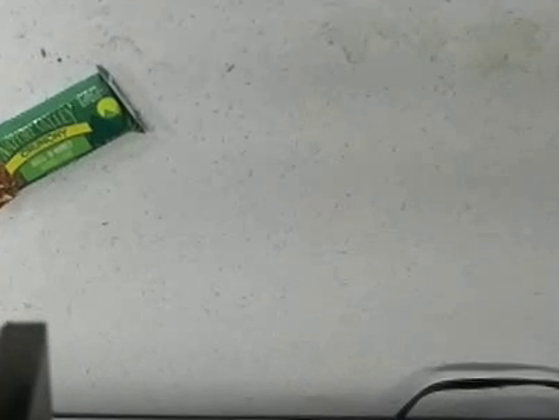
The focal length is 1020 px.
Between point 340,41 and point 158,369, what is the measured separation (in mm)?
304

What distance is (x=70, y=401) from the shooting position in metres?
0.815

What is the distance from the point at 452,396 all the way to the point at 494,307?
93 mm

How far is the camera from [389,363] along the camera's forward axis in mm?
806

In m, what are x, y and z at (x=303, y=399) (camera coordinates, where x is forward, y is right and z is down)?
(0.824, 0.018, 0.152)

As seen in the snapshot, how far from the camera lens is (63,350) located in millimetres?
784

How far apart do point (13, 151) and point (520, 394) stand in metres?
0.437

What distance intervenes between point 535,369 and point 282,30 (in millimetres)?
348

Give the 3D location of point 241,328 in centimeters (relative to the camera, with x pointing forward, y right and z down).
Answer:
(78.0, -3.0, 9.0)

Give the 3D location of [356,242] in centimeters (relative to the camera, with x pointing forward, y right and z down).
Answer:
(74.0, 5.2, 2.3)

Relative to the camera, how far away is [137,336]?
2.561 feet

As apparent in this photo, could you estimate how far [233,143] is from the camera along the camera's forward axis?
689 millimetres

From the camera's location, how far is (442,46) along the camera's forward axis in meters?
0.659

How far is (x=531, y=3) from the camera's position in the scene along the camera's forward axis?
647 millimetres

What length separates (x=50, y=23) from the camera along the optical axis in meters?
0.633

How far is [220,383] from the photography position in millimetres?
810

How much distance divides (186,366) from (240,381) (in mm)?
46
